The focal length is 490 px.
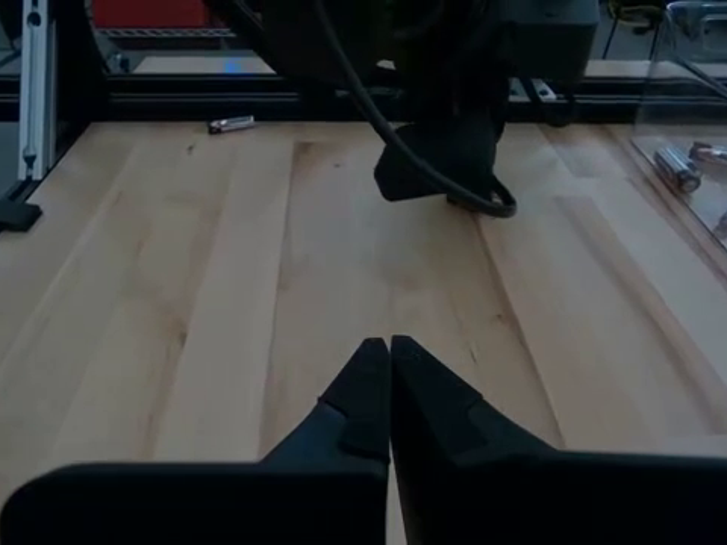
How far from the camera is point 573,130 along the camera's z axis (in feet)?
1.566

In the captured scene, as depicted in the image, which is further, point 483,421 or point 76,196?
point 76,196

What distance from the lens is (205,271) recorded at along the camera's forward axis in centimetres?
30.2

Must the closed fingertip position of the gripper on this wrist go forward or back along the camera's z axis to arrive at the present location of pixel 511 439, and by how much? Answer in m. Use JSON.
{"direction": "back", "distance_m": 0.046}

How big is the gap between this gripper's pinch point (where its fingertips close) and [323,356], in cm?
15.1

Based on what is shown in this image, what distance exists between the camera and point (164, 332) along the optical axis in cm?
26.3

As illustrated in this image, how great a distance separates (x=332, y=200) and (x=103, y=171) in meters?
0.191

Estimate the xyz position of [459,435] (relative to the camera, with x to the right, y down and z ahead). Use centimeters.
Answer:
(1.2, 2.1, 6.5)

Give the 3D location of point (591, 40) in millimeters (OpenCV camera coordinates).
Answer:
(120, -124, 269)

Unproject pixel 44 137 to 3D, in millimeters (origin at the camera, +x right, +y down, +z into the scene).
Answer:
(-257, -109, 377)

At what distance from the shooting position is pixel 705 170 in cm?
41.8

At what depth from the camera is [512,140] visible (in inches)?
17.95

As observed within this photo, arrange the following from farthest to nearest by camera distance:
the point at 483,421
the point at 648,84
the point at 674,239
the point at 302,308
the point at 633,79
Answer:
the point at 633,79 → the point at 648,84 → the point at 674,239 → the point at 302,308 → the point at 483,421

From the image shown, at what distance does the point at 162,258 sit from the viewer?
1.018 feet

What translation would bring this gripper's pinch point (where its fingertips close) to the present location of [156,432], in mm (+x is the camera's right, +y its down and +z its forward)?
(-98, 54, 109)

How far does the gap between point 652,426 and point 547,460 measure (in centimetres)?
23.9

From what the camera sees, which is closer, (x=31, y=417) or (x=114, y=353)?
(x=31, y=417)

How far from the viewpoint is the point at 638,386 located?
255 mm

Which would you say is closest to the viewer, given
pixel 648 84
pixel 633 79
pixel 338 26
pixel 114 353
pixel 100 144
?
pixel 338 26

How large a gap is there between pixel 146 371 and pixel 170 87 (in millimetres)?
342

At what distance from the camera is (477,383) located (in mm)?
250

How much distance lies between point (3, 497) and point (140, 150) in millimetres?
303

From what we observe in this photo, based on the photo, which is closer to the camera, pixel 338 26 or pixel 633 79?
pixel 338 26

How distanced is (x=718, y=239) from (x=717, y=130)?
0.110 metres

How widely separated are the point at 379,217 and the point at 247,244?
96 mm

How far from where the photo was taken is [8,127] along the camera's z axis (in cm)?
44.7

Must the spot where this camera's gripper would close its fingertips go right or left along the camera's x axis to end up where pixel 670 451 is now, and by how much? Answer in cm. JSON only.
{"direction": "right", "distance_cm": 13.4}
